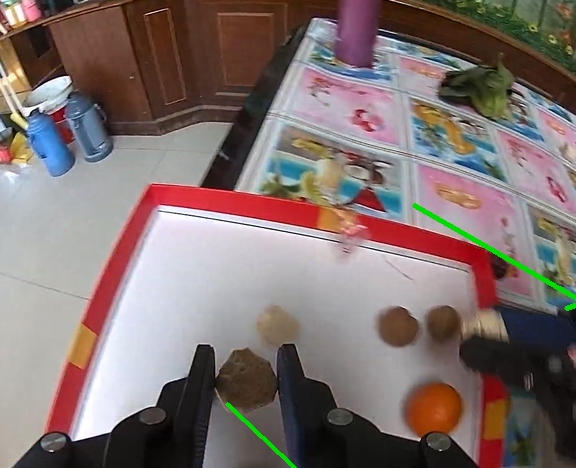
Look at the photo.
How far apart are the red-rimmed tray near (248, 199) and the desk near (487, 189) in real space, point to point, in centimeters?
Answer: 26.8 centimeters
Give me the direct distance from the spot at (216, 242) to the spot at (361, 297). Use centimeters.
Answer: 10.9 centimeters
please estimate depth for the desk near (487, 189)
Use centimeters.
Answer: 31.6 centimeters
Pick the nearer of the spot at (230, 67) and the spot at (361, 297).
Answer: The spot at (361, 297)
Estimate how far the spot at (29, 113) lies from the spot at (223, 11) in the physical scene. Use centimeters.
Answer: 101.6 centimeters
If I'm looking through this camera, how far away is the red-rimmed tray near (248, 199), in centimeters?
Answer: 22.6 centimeters
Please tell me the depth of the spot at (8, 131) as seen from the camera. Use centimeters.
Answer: 142.7 centimeters
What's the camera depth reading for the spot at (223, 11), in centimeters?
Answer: 109.6 centimeters
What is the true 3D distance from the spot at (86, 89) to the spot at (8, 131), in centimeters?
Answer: 78.4 centimeters
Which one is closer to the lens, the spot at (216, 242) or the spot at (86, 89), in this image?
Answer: The spot at (216, 242)
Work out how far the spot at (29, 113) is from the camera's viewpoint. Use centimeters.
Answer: 113.1 centimeters
